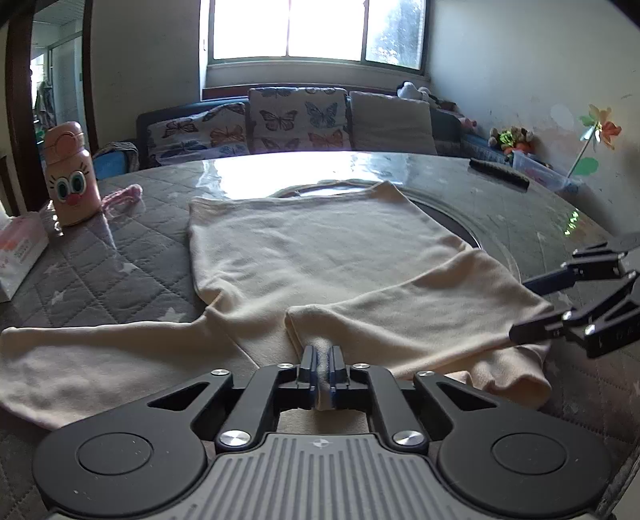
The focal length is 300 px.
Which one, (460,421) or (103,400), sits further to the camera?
(103,400)

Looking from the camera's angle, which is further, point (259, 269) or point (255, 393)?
point (259, 269)

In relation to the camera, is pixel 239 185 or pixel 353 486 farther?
pixel 239 185

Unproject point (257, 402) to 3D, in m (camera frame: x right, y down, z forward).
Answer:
(-0.018, 0.033, 0.076)

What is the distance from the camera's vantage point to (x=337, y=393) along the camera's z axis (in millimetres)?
100

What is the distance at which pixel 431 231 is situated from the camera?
33.6 centimetres

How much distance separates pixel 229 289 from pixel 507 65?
8.033 feet

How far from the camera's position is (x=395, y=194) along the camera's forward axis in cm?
40.1

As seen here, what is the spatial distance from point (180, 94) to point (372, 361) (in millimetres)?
2033

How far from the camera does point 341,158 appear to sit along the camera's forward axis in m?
0.560

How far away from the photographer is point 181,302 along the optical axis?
220 millimetres

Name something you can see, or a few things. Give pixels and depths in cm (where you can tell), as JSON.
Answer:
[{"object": "pink cartoon bottle", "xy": [69, 176]}, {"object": "tissue box", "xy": [20, 248]}, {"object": "quilted table", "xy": [119, 272], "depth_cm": 24.4}, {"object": "black remote", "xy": [498, 176], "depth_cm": 60.0}, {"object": "cream long-sleeved shirt", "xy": [320, 248], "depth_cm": 29.2}]

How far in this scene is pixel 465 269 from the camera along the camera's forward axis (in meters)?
0.251

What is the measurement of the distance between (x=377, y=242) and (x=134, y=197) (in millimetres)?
356

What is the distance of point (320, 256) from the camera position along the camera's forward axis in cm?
28.0

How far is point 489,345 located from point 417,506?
0.169 meters

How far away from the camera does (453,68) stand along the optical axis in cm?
195.6

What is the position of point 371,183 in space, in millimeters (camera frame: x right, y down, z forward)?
(76, -155, 450)
